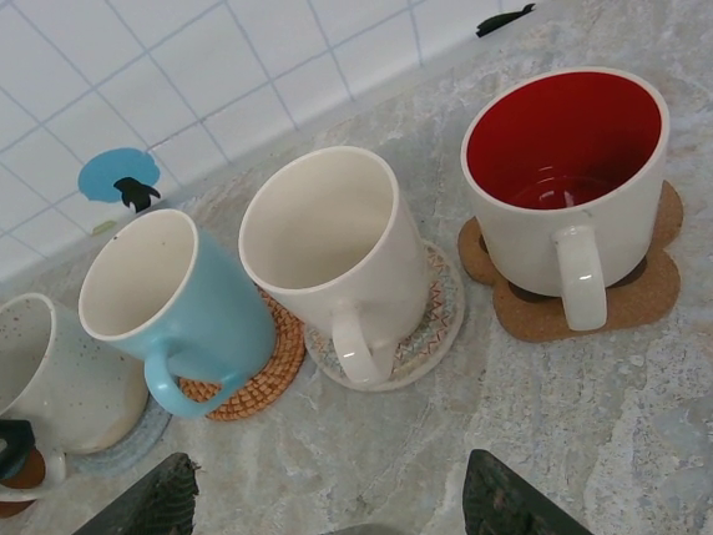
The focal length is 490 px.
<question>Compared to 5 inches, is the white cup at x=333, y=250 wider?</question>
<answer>no</answer>
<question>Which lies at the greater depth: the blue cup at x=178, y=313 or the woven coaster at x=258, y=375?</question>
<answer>woven coaster</answer>
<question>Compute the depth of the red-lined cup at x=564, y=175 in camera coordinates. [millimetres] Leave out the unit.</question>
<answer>275</answer>
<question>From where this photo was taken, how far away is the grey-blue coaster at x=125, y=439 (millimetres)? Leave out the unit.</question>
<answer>352</answer>
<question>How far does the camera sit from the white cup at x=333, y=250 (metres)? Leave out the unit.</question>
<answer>0.289</answer>
